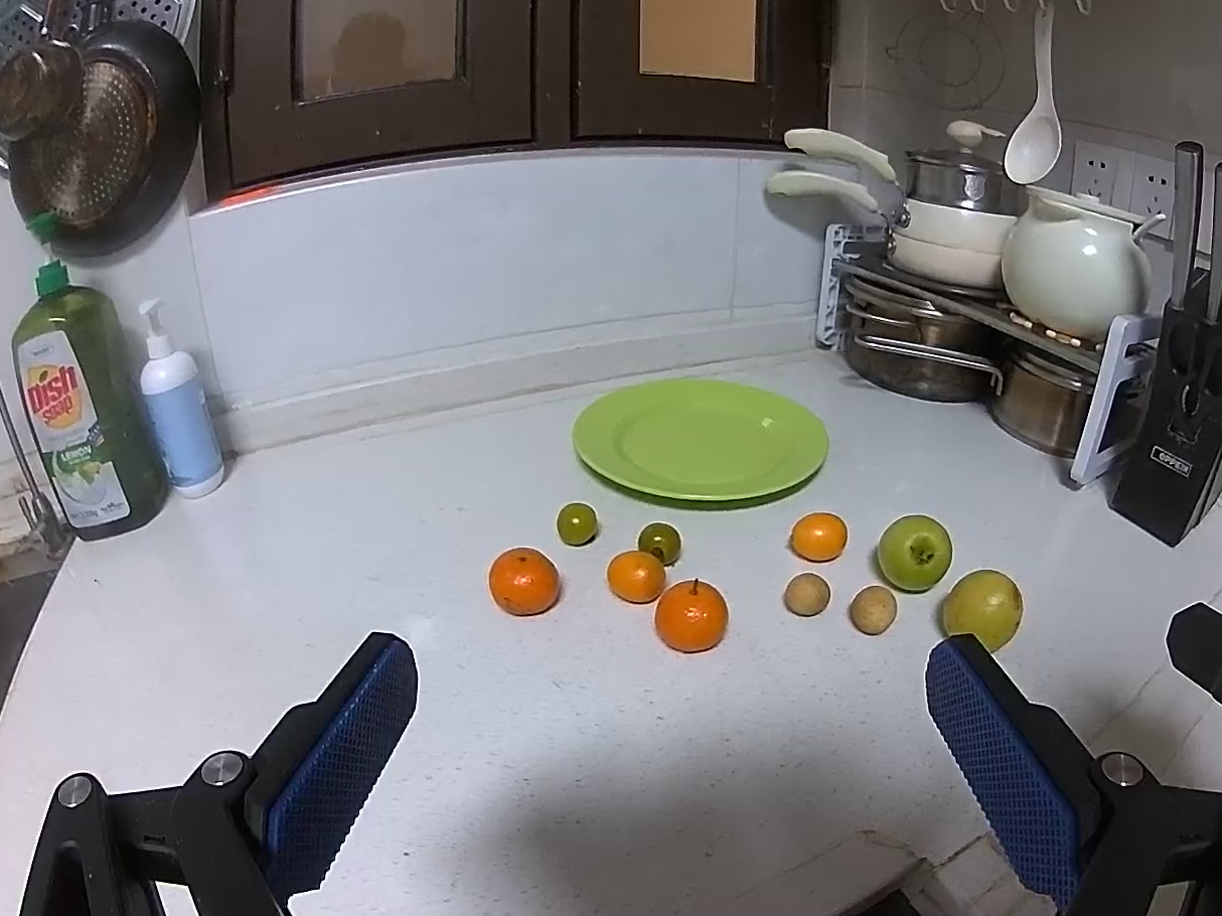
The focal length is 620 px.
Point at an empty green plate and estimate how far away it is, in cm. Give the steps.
Position in the image: (700, 442)
Endpoints: (573, 442), (828, 442)
Size in the image = 828 − 573 = 255 px
Actual size ≈ 22.0 cm
Distance = focal length × actual size ÷ size in the image = 620 × 22.0 ÷ 255 = 53.5 cm
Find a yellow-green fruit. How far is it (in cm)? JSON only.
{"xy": [980, 608], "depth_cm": 31.6}
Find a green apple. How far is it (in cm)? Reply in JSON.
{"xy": [915, 551], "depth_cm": 36.8}
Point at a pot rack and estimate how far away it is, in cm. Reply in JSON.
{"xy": [1107, 389], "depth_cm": 43.0}
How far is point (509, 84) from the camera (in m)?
0.559
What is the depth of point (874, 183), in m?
0.642
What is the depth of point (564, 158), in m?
0.566
